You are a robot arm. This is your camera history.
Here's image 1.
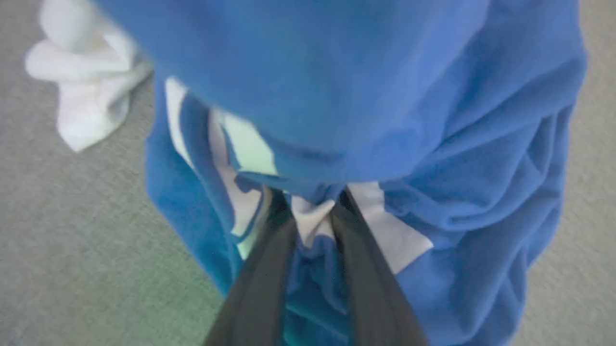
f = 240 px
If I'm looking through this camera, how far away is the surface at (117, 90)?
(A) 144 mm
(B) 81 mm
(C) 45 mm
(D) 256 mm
B

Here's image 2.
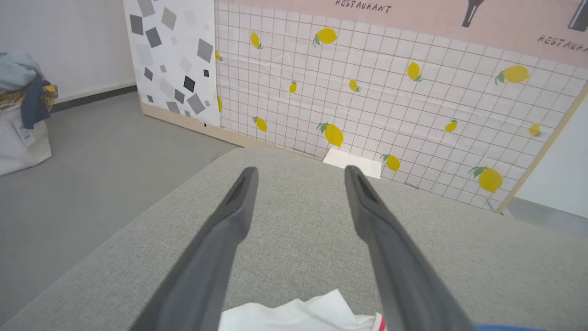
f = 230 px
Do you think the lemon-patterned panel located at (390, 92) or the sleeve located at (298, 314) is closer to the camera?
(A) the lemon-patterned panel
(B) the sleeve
B

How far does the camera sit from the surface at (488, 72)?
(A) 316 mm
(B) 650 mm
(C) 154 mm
B

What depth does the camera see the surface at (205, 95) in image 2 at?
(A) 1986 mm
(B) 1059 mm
B

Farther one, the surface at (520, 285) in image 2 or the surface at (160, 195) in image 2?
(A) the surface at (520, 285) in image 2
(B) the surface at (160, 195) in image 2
B

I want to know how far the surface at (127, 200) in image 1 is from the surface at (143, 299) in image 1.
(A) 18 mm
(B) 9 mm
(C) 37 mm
C

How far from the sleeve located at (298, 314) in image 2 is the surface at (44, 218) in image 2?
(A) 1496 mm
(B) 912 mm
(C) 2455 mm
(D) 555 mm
B

